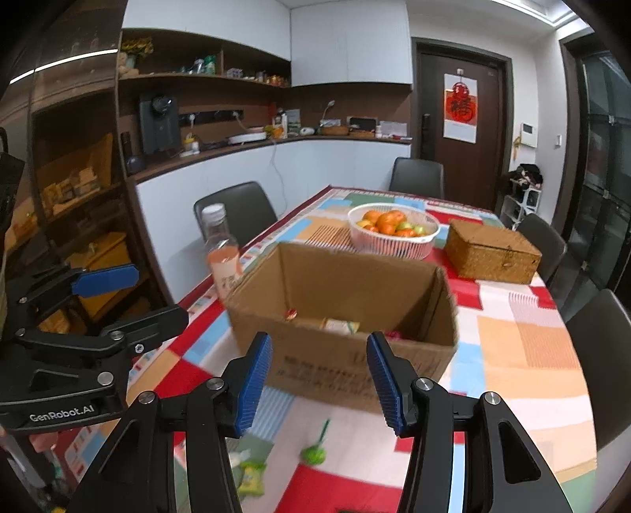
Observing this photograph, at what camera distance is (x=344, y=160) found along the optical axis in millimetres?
1907

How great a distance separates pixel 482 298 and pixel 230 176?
127.1 cm

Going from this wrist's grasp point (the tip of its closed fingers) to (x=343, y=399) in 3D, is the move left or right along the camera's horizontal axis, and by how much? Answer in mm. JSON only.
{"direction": "right", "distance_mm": 28}

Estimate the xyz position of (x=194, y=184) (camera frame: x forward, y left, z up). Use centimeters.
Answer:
(98.4, 58.8, 41.2)

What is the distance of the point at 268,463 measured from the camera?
0.714 ft

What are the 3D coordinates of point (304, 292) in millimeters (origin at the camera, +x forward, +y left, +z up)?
(384, 24, -33)

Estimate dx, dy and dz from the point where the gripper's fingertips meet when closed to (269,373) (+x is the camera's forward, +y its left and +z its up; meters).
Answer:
(0.155, 0.064, -0.093)

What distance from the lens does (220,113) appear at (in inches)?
55.99

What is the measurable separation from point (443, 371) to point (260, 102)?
2.415 m

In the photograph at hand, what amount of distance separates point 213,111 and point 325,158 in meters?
1.026

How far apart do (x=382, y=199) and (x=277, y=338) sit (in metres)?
0.962

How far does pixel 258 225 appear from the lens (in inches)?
39.40

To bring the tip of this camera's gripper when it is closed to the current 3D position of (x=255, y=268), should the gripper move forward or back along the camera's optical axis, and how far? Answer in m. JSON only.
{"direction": "forward", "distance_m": 0.169}

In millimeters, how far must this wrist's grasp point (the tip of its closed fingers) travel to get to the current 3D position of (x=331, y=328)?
242

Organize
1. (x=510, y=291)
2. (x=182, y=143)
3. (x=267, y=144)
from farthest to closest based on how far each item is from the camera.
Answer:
(x=267, y=144) → (x=182, y=143) → (x=510, y=291)

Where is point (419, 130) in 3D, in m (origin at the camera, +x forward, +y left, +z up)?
(1.867, -0.938, 1.326)

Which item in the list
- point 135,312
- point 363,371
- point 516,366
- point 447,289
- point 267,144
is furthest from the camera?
point 267,144

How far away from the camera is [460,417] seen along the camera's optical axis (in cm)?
6.3

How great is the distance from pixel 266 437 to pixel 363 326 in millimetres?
227

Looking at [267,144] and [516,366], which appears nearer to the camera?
[516,366]

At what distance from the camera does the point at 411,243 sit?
0.537 m

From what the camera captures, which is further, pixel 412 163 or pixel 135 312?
pixel 412 163

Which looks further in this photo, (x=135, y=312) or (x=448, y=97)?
(x=448, y=97)

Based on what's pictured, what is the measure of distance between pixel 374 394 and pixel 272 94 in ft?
8.418

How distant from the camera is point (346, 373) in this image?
0.758ft

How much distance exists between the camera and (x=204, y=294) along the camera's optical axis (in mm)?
490

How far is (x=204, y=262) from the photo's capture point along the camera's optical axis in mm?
1159
